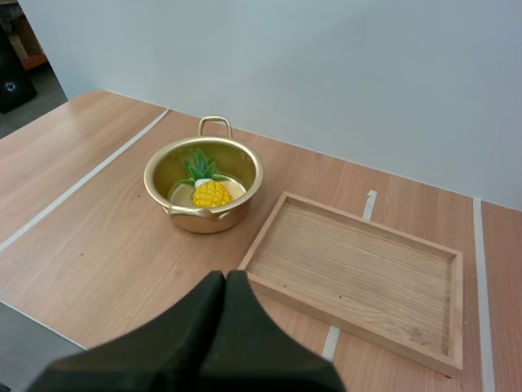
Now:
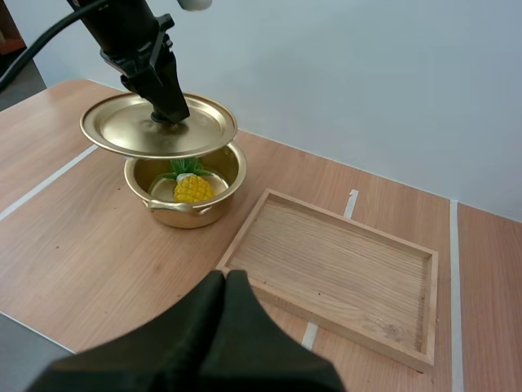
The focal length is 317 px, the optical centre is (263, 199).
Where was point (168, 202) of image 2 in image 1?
[187, 208]
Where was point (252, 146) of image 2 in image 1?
[268, 150]
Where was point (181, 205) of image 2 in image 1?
[200, 210]
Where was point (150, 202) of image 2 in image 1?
[170, 208]
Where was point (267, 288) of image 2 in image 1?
[288, 292]
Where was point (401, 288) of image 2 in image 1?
[425, 290]
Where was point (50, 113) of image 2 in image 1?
[72, 124]
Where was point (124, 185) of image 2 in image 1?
[144, 192]
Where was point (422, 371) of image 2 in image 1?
[450, 376]
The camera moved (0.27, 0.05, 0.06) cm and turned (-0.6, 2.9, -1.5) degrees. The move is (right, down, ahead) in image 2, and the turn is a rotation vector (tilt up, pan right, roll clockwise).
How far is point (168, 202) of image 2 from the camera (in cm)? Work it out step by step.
In image 1: (187, 208)
Lens distortion: small
With the camera's turn undone = (187, 208) rotated by (0.6, -2.9, 1.5) degrees = (170, 203)
Shift in x = 170 - 168 = 2 px, too small to triangulate
Depth by eye ≈ 37.5 cm
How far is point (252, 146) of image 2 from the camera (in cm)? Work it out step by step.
In image 1: (268, 150)
Lens distortion: small
With the camera's turn undone = (268, 150) rotated by (0.6, -2.9, 1.5) degrees = (253, 147)
Shift in x = 253 - 252 = 1 px, too small to triangulate
Depth by eye ≈ 59.4 cm
